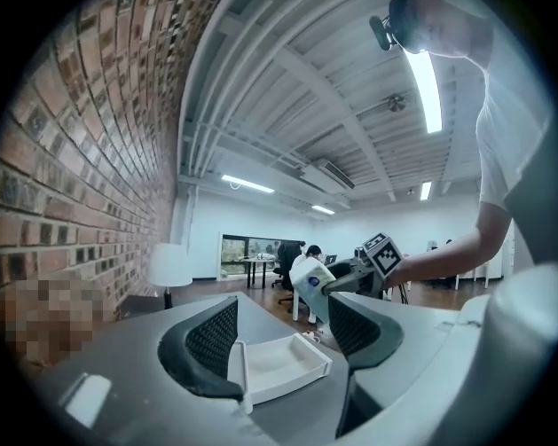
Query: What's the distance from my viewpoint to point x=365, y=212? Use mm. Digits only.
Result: 4327
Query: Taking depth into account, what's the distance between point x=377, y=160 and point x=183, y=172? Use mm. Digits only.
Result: 4085
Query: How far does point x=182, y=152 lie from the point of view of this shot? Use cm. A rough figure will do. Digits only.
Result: 227
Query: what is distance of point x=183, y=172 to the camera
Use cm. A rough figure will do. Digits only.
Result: 263
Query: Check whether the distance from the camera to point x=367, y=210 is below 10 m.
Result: yes
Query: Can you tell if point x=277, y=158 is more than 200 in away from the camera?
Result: no
